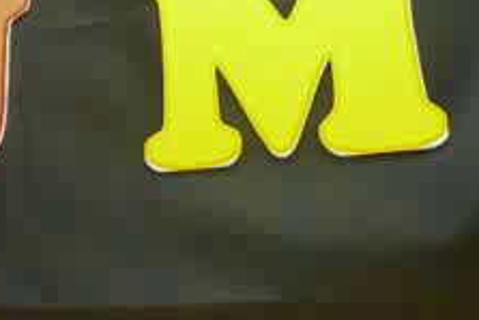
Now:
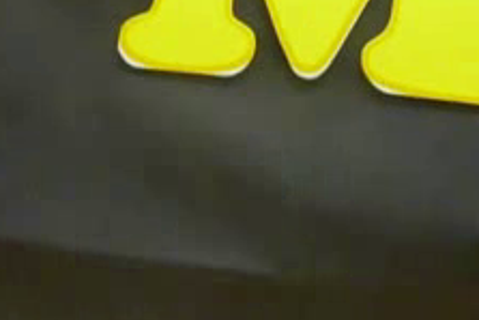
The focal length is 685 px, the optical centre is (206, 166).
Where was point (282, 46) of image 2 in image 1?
[260, 137]
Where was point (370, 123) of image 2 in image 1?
[338, 178]
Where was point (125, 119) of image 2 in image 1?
[161, 208]
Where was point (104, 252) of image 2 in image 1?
[166, 305]
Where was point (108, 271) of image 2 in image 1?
[172, 319]
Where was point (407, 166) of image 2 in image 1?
[372, 206]
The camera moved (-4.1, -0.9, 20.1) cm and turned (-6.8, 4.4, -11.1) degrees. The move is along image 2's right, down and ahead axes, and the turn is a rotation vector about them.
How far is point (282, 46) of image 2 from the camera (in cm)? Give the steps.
Match in image 1: (260, 137)
Lens distortion: too large to triangulate
Depth ~ 53.6 cm
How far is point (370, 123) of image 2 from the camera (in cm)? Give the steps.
Match in image 1: (338, 178)
Lens distortion: too large to triangulate
Depth ~ 53.1 cm
